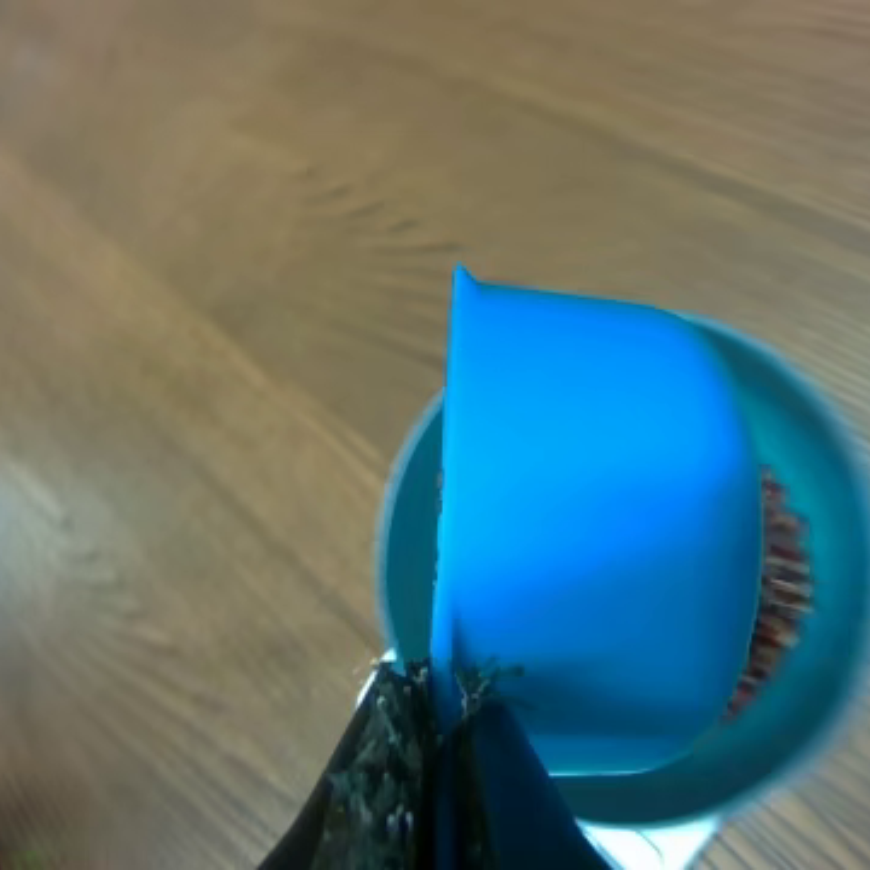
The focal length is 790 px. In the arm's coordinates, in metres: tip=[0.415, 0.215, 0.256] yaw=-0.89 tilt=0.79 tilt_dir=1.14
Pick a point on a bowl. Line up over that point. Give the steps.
Bowl: pixel (764, 745)
Where the gripper would land: (716, 667)
Offset right in the picture ≈ 0.022 m
Offset up in the picture ≈ -0.022 m
Picture right, in the arm's axes = (cos(yaw), sin(yaw)) = (cos(-0.89), sin(-0.89)) = (0.629, -0.777)
Picture up, in the arm's axes = (-sin(yaw), cos(yaw)) = (0.777, 0.629)
Move = offset right × picture right + offset up × picture up = 0.022 × (0.629, -0.777) + (-0.022) × (0.777, 0.629) = (-0.003, -0.031) m
Target = tip + move = (0.415, 0.215) + (-0.003, -0.031) = (0.412, 0.184) m
Distance to move = √((-0.003)² + (-0.031)²) = 0.031 m
Lined up before the move (within 0.02 m)? 0.031 ≥ 0.02, so no
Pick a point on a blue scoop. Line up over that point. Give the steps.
Blue scoop: pixel (598, 569)
Where the gripper would land: (716, 667)
Offset right in the picture ≈ 0.016 m, after correcting for the viewing angle (in raw pixels, the point is left of the landing spot)
Offset up in the picture ≈ 0.018 m
Picture right, in the arm's axes = (cos(yaw), sin(yaw)) = (cos(-0.89), sin(-0.89)) = (0.629, -0.777)
Picture up, in the arm's axes = (-sin(yaw), cos(yaw)) = (0.777, 0.629)
Move = offset right × picture right + offset up × picture up = 0.016 × (0.629, -0.777) + 0.018 × (0.777, 0.629) = (0.024, -0.001) m
Target = tip + move = (0.415, 0.215) + (0.024, -0.001) = (0.439, 0.214) m
Distance to move = √(0.024² + (-0.001)²) = 0.024 m
Lined up before the move (within 0.02 m)? 0.024 ≥ 0.02, so no
